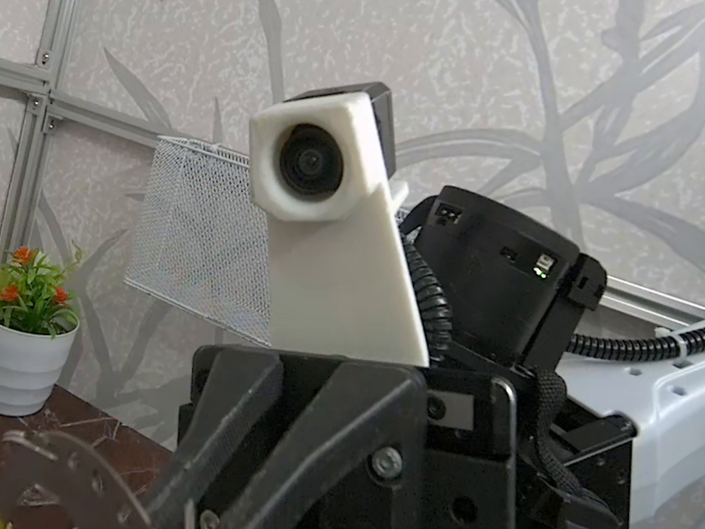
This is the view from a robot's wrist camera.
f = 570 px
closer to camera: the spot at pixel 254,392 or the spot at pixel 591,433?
The spot at pixel 254,392
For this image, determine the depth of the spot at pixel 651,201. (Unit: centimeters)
70.1 centimeters
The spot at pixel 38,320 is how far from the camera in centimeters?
63.2 centimeters
